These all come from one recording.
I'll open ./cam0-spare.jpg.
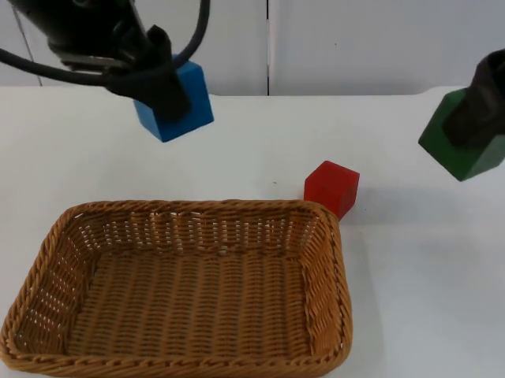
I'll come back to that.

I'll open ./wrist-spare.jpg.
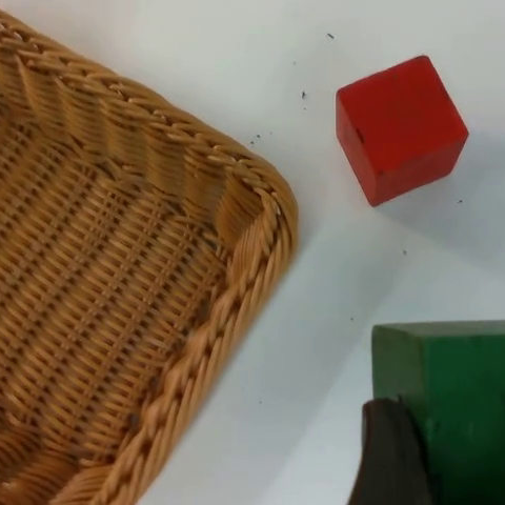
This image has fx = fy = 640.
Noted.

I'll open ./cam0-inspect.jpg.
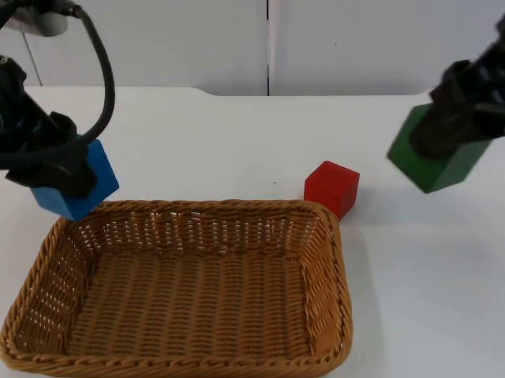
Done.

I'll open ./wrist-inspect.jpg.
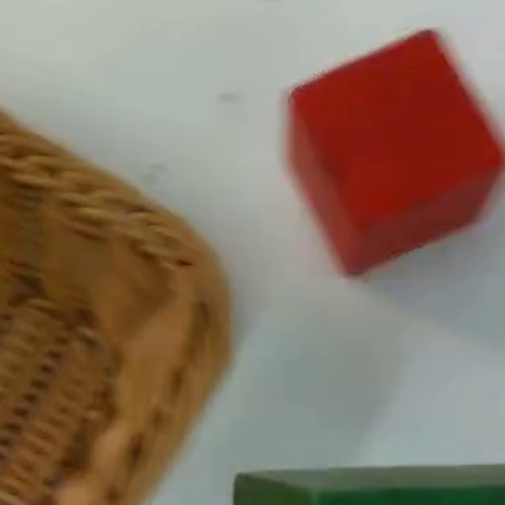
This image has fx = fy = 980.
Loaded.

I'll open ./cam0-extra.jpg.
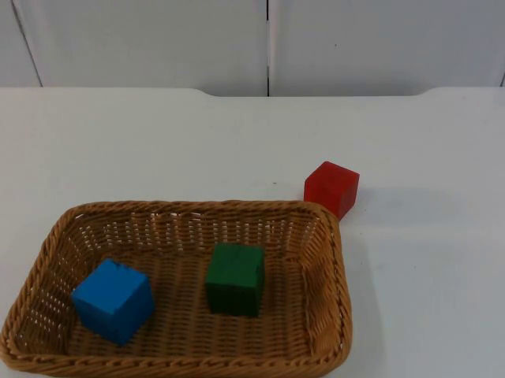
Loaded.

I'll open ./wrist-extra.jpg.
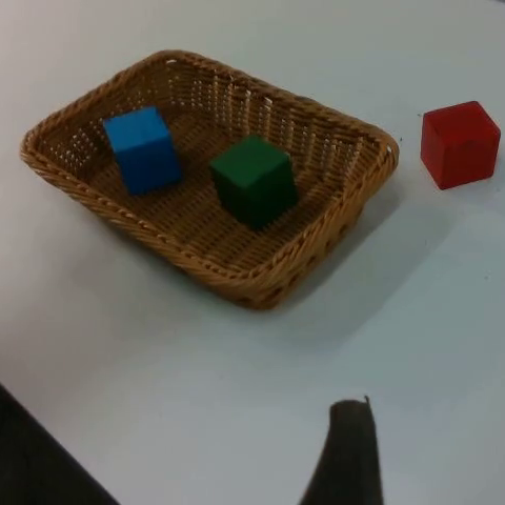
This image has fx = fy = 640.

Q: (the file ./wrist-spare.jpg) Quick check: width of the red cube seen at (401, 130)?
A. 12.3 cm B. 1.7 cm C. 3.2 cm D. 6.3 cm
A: D
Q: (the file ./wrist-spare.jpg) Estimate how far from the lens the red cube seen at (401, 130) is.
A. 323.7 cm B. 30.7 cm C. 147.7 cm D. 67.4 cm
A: B
